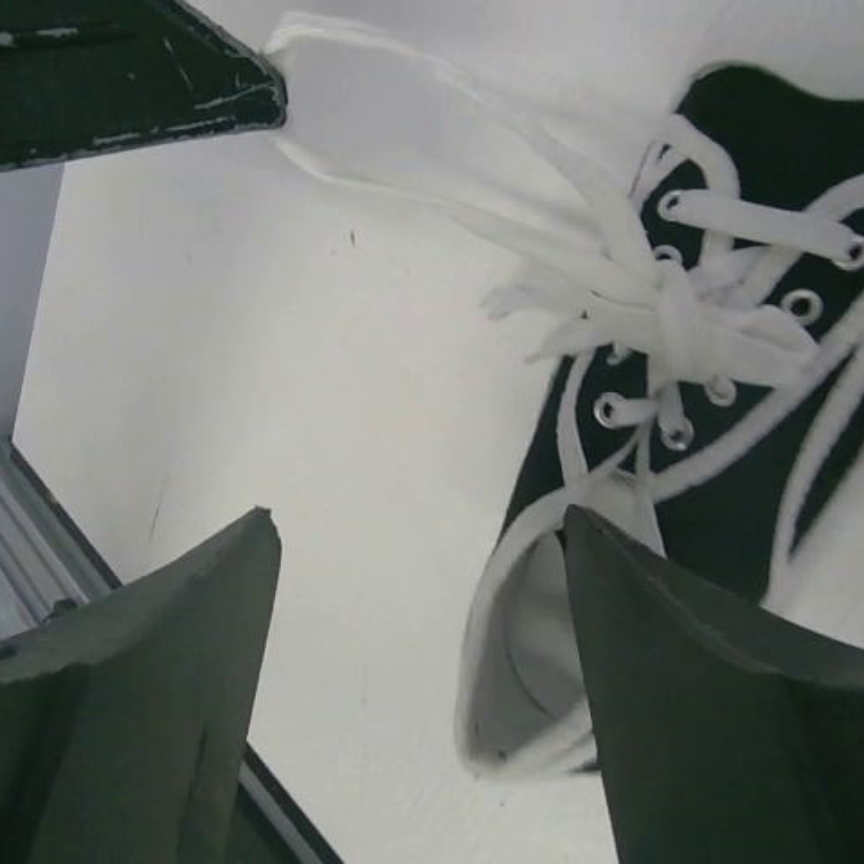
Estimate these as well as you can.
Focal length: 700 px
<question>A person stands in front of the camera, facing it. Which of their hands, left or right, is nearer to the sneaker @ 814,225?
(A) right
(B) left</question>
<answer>B</answer>
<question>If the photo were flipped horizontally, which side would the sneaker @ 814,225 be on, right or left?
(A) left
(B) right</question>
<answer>A</answer>
